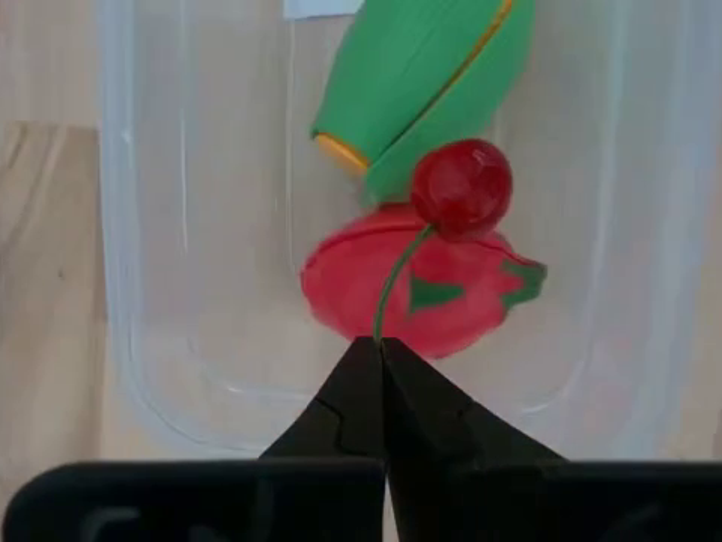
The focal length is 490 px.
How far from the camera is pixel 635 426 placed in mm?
189

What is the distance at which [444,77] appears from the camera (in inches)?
5.30

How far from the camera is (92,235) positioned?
194 mm

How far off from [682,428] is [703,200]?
0.09m

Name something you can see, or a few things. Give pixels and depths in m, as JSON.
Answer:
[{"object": "small red cherry", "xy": [462, 185], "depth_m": 0.117}]

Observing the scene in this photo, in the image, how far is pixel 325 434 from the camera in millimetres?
63

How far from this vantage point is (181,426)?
20.1 cm

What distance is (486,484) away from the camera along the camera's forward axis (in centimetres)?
5.2

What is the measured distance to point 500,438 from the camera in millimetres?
64

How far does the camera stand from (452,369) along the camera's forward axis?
191mm

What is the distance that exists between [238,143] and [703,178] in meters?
0.17

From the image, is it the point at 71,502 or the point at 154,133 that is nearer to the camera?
the point at 71,502

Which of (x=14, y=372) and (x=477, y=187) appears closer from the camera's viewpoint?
(x=477, y=187)

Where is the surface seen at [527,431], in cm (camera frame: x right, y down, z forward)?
(6.5, 6.3, 19.2)

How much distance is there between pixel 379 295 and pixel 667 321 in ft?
0.38

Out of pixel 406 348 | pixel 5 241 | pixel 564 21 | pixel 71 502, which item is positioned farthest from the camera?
pixel 5 241

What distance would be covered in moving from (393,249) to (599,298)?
0.300ft

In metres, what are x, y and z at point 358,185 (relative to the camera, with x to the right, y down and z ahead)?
(-0.001, -0.032, 0.183)
